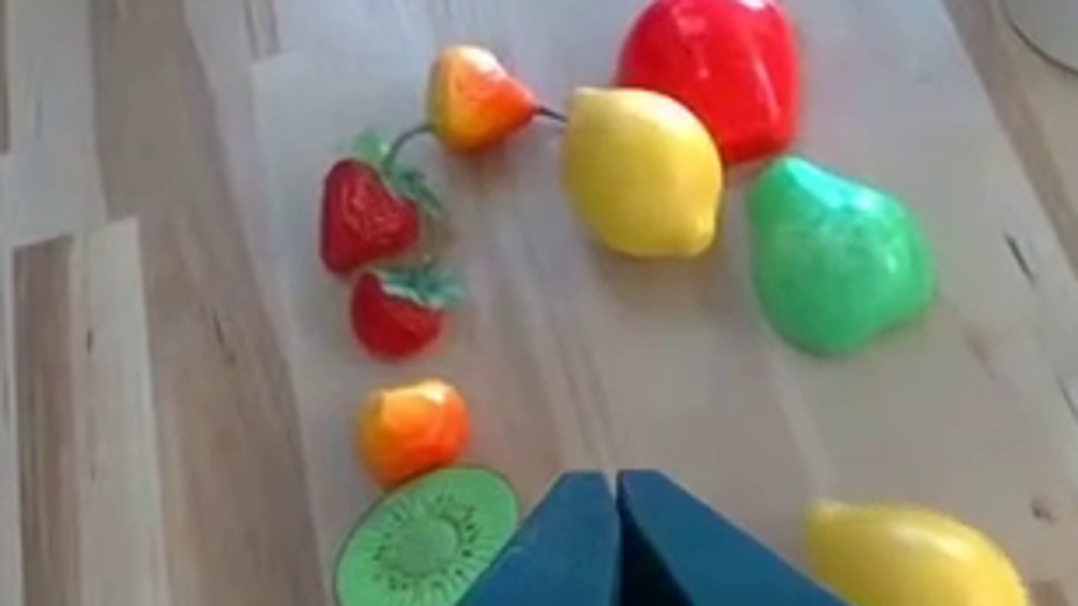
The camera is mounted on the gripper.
Copying the photo's arrangement of the yellow lemon and the green pear onto a shelf, which side would the green pear occupy, right or left?
right
Sweeping your eyes across this photo in one direction, from which side, right or left, should you start so that the green pear is seen before the yellow lemon?
right
